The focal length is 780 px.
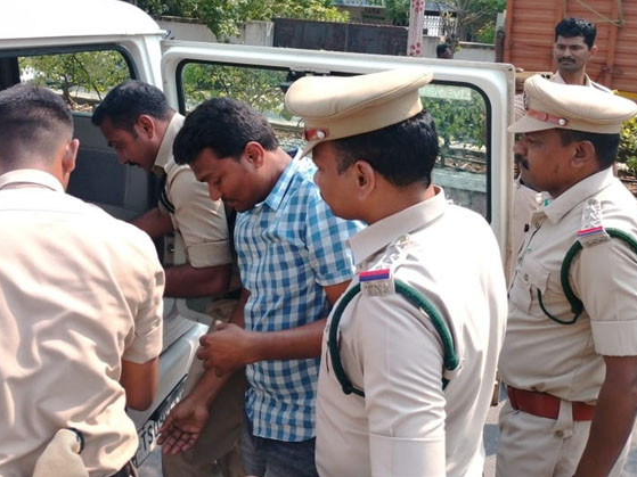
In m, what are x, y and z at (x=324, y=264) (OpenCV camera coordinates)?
(0.01, 0.06, 1.88)

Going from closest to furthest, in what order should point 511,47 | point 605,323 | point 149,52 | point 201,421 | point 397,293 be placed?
point 397,293, point 605,323, point 201,421, point 149,52, point 511,47

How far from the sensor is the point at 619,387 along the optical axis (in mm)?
1855

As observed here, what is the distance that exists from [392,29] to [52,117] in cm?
969

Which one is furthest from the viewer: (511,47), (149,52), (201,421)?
(511,47)

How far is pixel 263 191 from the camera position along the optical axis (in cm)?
203

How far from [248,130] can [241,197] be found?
176 millimetres

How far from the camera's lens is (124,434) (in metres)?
1.61

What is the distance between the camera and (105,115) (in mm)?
2424

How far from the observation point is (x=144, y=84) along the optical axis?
2.46 metres

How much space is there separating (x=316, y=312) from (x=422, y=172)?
2.19 feet

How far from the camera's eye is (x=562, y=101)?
197 centimetres

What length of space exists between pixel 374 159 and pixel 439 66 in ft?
3.41

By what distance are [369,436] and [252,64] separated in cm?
157

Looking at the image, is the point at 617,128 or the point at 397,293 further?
the point at 617,128

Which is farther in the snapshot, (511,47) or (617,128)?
(511,47)

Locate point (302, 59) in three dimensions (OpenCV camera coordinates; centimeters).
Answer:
(-5, -57, 247)

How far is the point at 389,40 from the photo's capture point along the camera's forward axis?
10.7m

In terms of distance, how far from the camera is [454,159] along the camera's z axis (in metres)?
2.57

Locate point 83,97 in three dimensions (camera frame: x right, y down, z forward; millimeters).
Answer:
(-1287, -775, 4210)

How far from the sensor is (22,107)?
1684mm

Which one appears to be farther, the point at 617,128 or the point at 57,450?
the point at 617,128

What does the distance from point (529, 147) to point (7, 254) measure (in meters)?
1.36
